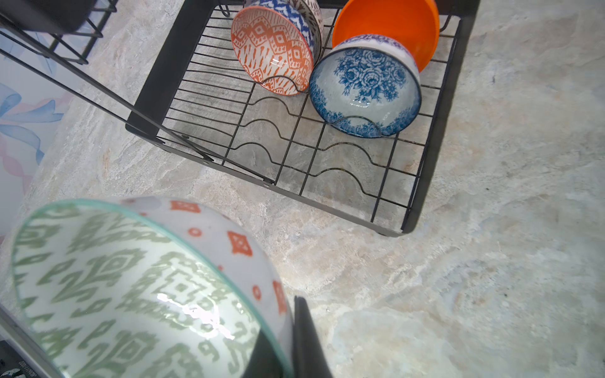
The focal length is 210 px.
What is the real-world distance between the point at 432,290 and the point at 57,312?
12.10 inches

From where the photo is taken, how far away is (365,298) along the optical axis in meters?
0.253

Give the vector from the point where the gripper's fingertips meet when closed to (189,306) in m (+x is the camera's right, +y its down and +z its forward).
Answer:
(-0.062, 0.016, 0.034)

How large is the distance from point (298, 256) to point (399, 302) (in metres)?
0.127

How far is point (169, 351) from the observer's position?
0.123m

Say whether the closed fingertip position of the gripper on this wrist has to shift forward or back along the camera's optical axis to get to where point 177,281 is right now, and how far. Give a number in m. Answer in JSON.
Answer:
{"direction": "forward", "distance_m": 0.031}

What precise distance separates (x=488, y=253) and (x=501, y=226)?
3.2 centimetres

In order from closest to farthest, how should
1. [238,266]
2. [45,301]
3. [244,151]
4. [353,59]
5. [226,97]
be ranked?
1. [238,266]
2. [45,301]
3. [353,59]
4. [244,151]
5. [226,97]

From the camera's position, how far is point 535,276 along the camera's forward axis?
0.217 m

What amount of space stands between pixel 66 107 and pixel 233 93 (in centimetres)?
43.5

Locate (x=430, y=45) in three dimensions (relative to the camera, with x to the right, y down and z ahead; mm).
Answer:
(152, -144, 227)

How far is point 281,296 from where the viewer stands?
7.6 cm

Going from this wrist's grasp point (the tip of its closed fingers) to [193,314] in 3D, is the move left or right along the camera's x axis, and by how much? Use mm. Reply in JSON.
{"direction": "left", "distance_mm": 60}

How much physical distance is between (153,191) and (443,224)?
43.6 cm

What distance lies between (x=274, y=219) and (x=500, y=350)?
0.274 metres

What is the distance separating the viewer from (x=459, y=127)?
0.266 m

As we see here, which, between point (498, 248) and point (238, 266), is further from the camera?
point (498, 248)

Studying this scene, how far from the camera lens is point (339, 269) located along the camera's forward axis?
0.267 meters

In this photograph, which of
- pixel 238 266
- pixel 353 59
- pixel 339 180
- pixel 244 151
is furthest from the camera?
pixel 244 151

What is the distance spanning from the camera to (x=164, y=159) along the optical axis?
0.380 meters

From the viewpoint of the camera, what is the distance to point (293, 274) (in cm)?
28.1

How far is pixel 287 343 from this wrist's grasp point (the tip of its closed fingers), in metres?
0.031

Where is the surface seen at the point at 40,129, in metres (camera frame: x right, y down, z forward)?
(-0.553, -0.123, 0.469)

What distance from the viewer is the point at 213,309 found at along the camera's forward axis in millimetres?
129

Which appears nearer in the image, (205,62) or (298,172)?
(298,172)

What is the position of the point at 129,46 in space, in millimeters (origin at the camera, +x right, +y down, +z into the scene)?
(-362, -302, 480)

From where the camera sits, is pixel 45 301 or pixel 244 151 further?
pixel 244 151
